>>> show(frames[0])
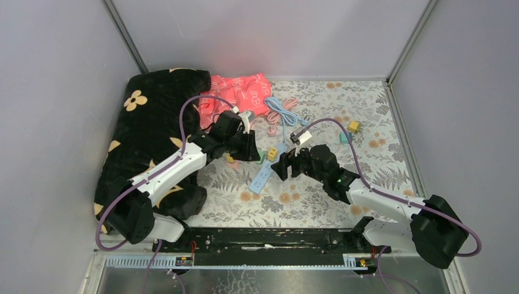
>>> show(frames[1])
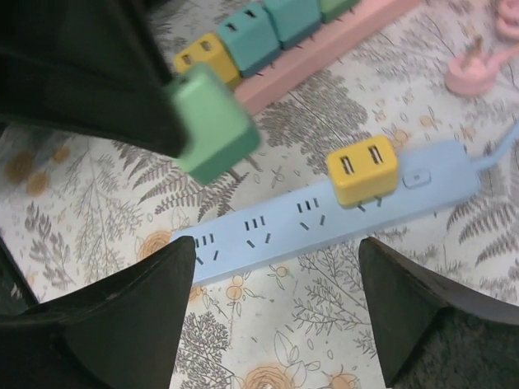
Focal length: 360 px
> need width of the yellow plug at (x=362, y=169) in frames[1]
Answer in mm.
40 mm
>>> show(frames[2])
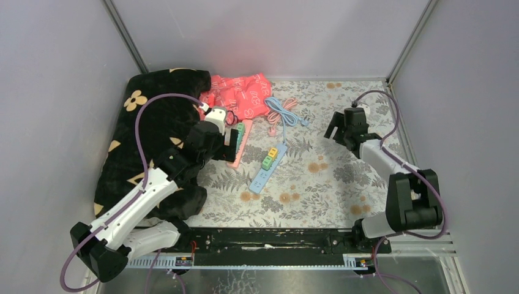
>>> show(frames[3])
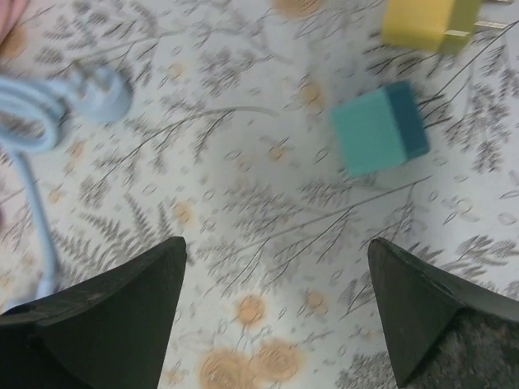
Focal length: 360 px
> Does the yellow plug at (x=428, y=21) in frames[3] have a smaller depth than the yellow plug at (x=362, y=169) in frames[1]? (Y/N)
Y
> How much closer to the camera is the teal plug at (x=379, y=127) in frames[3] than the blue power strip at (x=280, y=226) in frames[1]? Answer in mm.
76 mm
